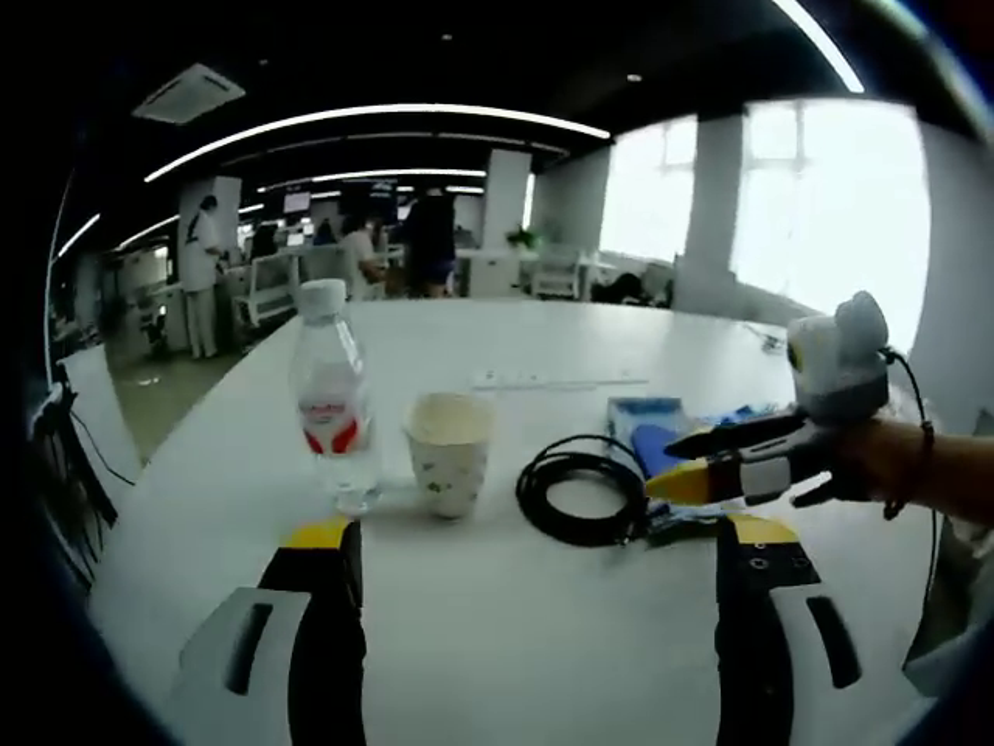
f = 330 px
Q1. open gripper how much for the paper cup near column 451, row 426?
A1. 52 mm

